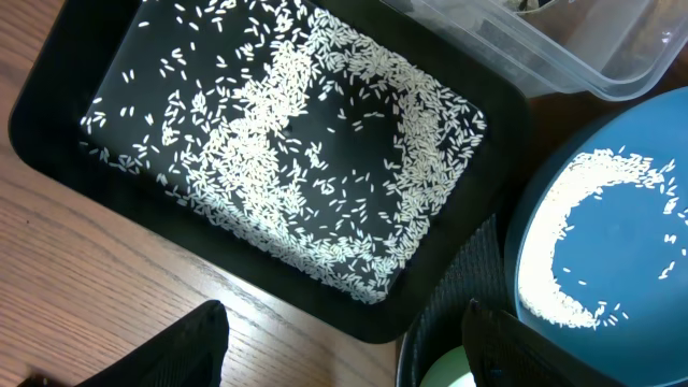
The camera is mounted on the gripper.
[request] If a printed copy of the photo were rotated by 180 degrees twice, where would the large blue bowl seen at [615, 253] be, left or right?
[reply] right
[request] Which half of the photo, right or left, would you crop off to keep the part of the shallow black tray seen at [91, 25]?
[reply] right
